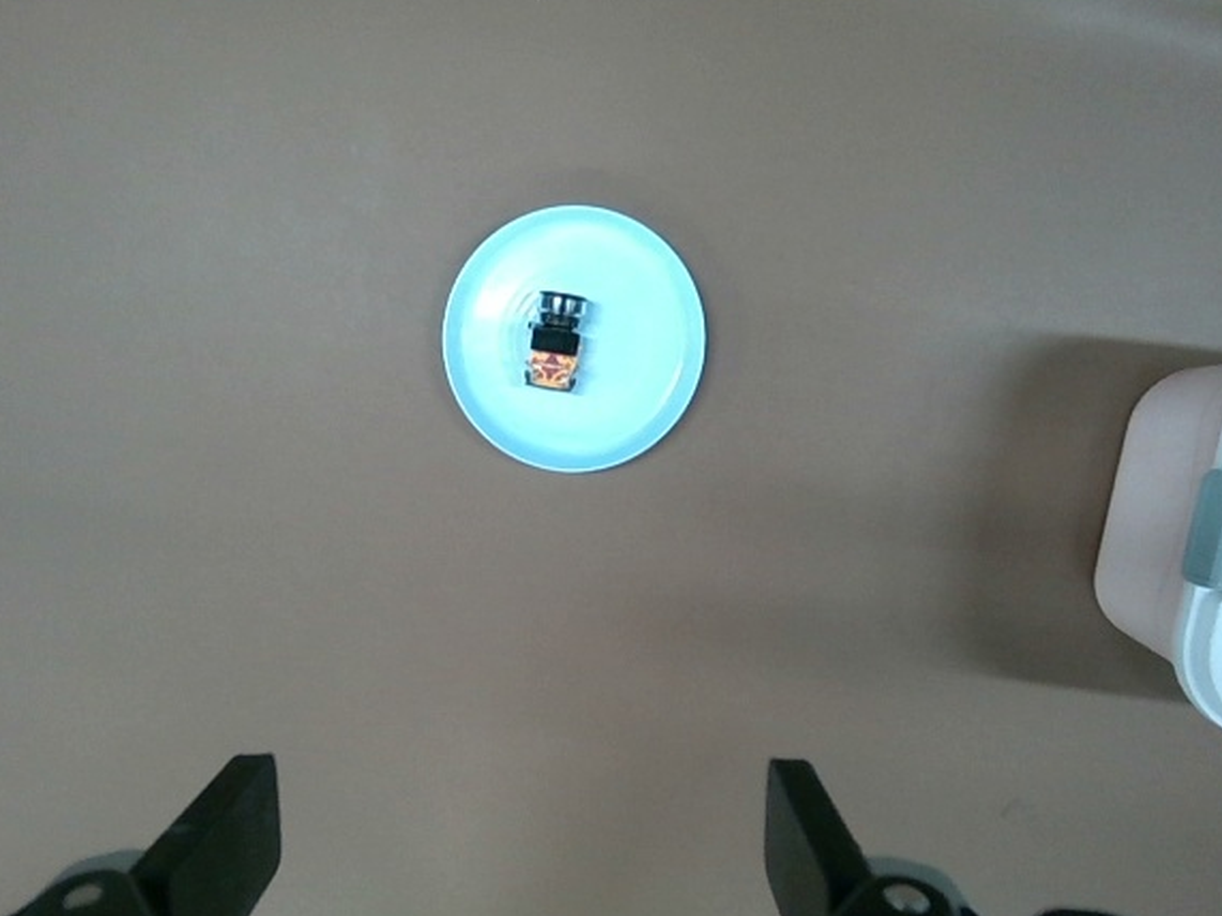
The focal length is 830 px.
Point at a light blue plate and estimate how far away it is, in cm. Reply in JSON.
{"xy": [640, 364], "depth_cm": 59.6}
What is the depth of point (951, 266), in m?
0.583
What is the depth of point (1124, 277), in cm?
57.8
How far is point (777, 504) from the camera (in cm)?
61.3
